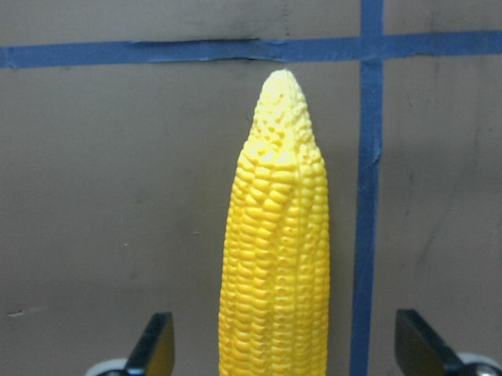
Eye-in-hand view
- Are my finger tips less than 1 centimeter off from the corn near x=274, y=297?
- no
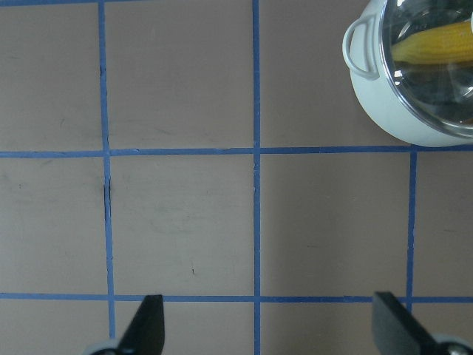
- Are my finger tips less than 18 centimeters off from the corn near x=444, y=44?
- no
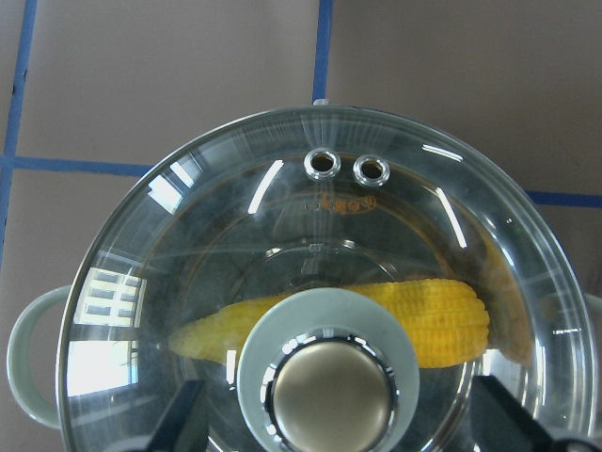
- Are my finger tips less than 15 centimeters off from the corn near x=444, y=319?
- yes
